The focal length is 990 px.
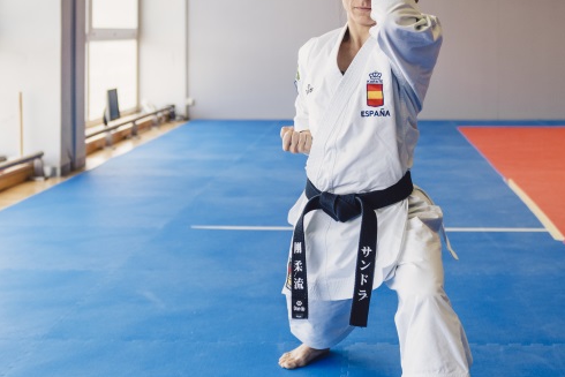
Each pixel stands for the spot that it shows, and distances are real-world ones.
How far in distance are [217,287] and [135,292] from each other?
1.22ft

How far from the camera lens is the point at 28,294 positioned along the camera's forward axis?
448 centimetres

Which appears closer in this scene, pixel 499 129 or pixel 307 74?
pixel 307 74

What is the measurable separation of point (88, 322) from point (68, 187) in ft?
12.7

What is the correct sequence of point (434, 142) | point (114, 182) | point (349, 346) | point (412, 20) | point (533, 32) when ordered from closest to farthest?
point (412, 20) → point (349, 346) → point (114, 182) → point (434, 142) → point (533, 32)

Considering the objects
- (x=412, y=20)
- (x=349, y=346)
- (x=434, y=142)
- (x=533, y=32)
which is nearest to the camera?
(x=412, y=20)

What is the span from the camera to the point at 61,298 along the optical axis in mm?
4417

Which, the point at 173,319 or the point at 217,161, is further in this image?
the point at 217,161

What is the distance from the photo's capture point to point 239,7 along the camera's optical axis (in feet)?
45.0

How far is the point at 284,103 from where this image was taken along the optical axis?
13856mm

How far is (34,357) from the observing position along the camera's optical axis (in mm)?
3582

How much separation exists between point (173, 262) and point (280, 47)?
8.92 m

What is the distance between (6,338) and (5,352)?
178 millimetres

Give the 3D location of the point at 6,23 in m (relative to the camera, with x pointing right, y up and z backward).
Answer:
(-2.24, 1.34, -8.21)

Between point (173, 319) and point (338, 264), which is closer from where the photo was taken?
point (338, 264)

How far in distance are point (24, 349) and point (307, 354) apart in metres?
1.05

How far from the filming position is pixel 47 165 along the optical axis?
8.32m

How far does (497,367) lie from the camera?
3.42 metres

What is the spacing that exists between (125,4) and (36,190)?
19.1ft

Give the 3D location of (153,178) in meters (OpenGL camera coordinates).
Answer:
(-1.05, 0.08, -8.19)

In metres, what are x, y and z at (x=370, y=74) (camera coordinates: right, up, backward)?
(0.24, 0.31, -2.67)

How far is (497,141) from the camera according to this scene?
1078 centimetres

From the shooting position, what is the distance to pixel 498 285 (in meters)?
4.59
